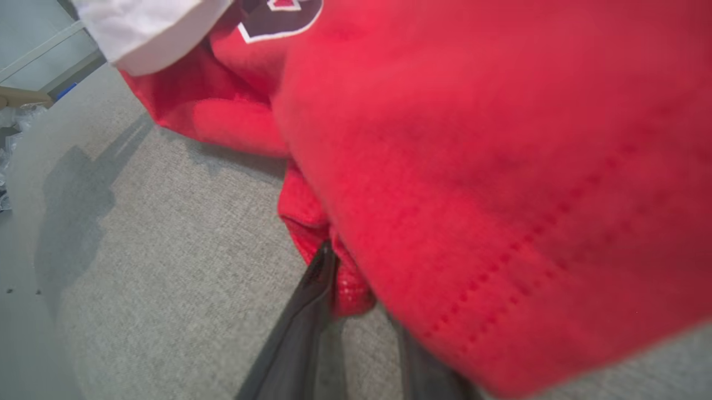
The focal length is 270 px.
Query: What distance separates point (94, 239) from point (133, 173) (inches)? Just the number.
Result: 1.8
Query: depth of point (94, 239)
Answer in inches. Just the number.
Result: 6.2
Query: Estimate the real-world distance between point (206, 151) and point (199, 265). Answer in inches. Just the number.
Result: 2.8
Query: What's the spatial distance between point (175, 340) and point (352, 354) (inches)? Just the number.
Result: 3.0
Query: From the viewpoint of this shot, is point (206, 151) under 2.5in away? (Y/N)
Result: N.
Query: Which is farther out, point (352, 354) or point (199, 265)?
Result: point (199, 265)
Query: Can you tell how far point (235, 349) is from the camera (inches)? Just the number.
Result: 3.7
